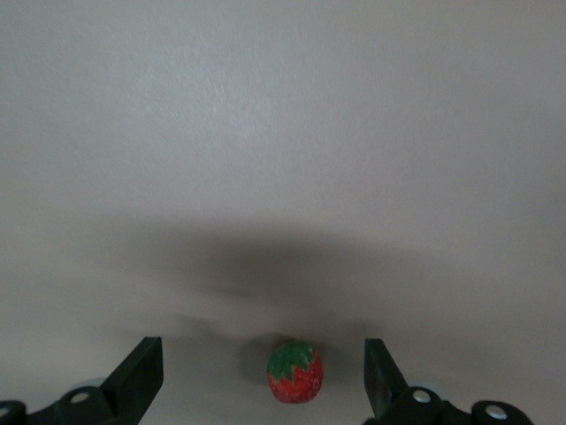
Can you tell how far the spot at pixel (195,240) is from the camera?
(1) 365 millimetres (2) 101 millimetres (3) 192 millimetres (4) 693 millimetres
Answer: (3) 192 millimetres
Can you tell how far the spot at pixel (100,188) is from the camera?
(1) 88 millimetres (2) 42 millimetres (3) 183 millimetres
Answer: (3) 183 millimetres
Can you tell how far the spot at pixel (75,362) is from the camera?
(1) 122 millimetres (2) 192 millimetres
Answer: (2) 192 millimetres
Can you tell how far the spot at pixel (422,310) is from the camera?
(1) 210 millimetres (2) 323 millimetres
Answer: (1) 210 millimetres
